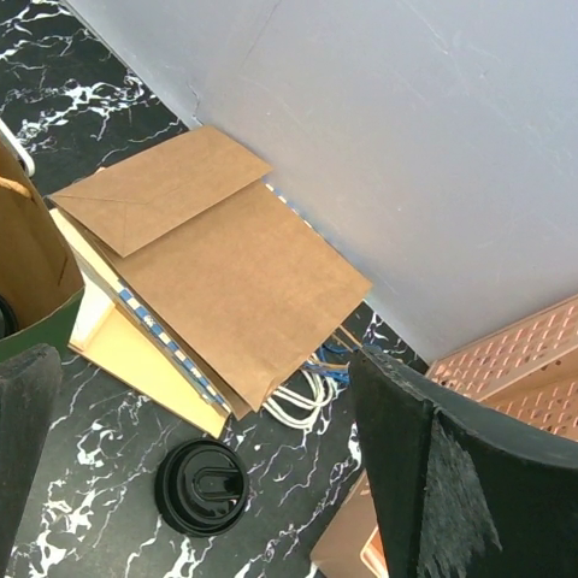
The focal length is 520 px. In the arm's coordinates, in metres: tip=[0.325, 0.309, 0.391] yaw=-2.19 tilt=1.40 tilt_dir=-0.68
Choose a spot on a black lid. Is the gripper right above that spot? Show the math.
Black lid: pixel (200, 475)
Where the gripper would land: (65, 512)
Gap right in the picture ≈ 0.114 m
Gap up in the picture ≈ 0.033 m
Picture right, in the arm's axes = (cos(yaw), sin(yaw)) = (cos(-2.19), sin(-2.19)) = (-0.580, -0.814)
Picture up, in the arm's axes = (-sin(yaw), cos(yaw)) = (0.814, -0.580)
Move = gap right × picture right + gap up × picture up = 0.114 × (-0.580, -0.814) + 0.033 × (0.814, -0.580) = (-0.039, -0.112) m
Goal = tip + move = (0.325, 0.309) + (-0.039, -0.112) = (0.286, 0.197) m
Length of the move = √((-0.039)² + (-0.112)²) = 0.119 m
Lined up (within 0.02 m)? 0.119 ≥ 0.02, so no
